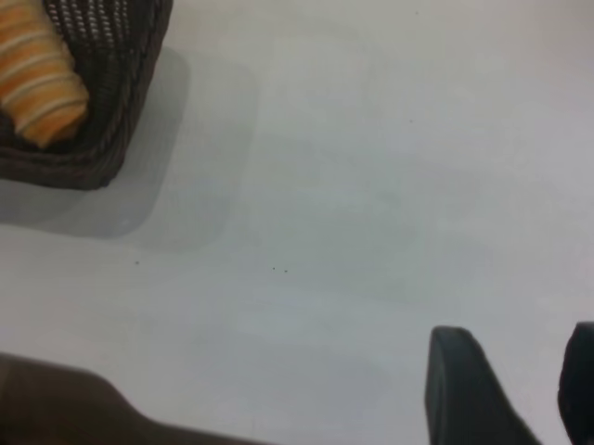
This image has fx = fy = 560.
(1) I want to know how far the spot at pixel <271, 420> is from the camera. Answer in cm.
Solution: ~39.8 cm
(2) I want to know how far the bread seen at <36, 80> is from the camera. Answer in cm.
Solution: ~42.7 cm
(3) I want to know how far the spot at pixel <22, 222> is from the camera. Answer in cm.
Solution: ~44.6 cm
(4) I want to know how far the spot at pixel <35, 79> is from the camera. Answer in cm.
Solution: ~42.7 cm
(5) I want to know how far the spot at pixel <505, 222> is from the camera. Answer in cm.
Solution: ~48.5 cm
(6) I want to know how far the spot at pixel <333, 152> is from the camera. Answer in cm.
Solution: ~50.2 cm
